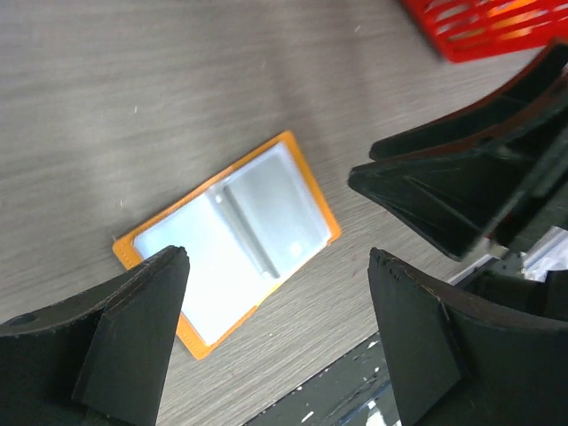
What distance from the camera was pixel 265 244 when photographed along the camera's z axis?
0.273 m

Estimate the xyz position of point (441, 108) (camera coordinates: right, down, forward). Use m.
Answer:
(0.178, -0.121, 0.394)

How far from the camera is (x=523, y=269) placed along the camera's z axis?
49.6cm

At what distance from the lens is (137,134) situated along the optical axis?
0.228 m

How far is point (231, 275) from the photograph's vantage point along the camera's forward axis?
0.261m

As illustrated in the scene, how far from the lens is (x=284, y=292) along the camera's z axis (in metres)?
0.292

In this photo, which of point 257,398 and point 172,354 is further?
point 257,398

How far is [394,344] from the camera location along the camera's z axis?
0.381ft

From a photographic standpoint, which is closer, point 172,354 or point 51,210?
point 51,210

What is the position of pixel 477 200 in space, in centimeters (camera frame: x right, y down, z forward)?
(10.0, -0.8, 18.1)

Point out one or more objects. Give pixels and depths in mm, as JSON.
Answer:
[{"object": "holder", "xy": [231, 240], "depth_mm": 261}]

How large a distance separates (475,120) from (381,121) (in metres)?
0.144

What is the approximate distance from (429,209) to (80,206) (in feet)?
0.684

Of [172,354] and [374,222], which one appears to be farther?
[374,222]

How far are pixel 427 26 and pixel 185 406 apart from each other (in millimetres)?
409

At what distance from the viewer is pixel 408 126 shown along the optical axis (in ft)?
1.199

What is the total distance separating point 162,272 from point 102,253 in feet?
0.412

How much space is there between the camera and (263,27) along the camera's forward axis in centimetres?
27.3
